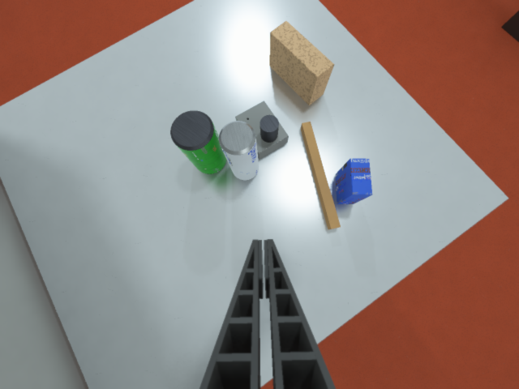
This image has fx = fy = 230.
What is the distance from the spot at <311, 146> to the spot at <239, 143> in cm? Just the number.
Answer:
17.4
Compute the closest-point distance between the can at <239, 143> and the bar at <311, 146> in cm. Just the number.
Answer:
9.9
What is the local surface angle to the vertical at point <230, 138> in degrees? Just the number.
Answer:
90
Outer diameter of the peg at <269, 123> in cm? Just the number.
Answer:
3.3
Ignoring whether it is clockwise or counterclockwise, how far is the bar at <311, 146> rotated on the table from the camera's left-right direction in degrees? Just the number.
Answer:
78
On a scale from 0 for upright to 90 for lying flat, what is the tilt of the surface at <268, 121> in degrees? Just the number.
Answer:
90
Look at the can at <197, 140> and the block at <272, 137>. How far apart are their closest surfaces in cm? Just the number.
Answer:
5.0
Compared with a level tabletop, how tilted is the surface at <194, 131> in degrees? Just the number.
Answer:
0
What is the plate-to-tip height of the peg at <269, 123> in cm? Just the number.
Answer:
4.0
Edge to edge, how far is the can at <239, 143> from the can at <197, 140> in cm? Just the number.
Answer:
1.3
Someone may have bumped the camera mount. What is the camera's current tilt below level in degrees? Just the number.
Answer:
77
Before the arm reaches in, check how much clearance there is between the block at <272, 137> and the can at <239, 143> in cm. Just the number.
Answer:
0.6
